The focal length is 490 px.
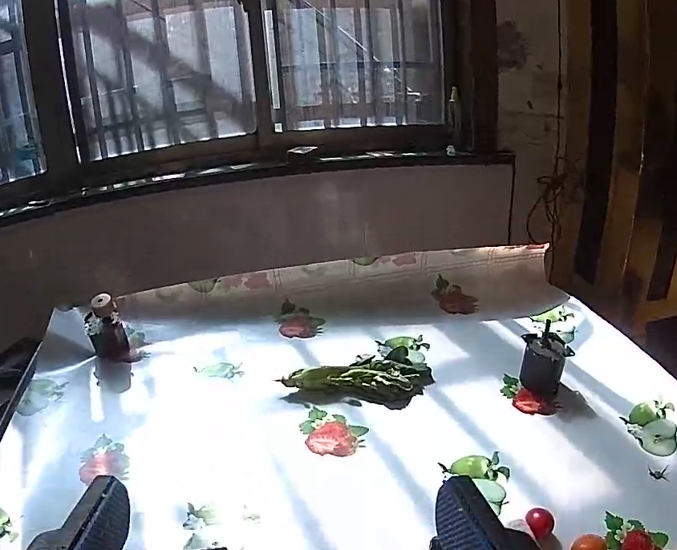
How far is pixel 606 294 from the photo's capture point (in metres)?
1.481

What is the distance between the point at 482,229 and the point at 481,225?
0.56 inches

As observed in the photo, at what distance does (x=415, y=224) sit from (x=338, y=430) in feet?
3.458

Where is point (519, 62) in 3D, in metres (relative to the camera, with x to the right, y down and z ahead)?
(0.589, -0.698, 1.416)

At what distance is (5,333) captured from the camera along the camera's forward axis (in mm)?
1299

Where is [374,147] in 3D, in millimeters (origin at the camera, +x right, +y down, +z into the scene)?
(115, -396, 1499)

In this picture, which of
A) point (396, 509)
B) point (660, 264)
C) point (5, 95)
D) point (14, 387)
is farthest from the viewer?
point (660, 264)

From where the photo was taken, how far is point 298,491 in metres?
0.465

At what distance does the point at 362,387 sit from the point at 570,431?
0.889ft

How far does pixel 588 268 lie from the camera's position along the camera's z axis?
156.7 centimetres

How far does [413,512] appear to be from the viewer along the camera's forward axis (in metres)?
0.435

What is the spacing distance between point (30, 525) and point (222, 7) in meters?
1.376

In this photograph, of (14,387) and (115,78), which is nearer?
(14,387)

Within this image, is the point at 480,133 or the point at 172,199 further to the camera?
the point at 480,133

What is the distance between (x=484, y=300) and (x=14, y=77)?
1426 mm

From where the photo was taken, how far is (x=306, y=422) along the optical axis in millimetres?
562

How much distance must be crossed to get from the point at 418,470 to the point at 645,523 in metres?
0.262

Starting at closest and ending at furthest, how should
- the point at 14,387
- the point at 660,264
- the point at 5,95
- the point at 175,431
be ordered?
the point at 175,431
the point at 14,387
the point at 5,95
the point at 660,264

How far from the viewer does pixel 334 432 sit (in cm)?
54.5

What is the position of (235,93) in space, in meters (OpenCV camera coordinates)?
(-0.295, -0.555, 1.398)

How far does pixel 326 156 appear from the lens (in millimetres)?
1429

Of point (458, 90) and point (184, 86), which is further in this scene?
point (458, 90)

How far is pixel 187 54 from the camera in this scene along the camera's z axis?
4.322 feet
